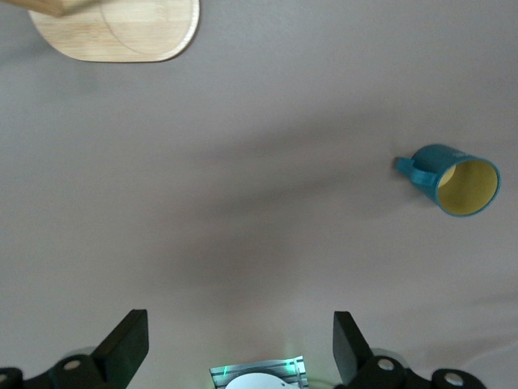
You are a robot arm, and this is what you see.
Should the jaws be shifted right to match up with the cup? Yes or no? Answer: Yes
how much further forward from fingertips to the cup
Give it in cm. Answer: 30 cm
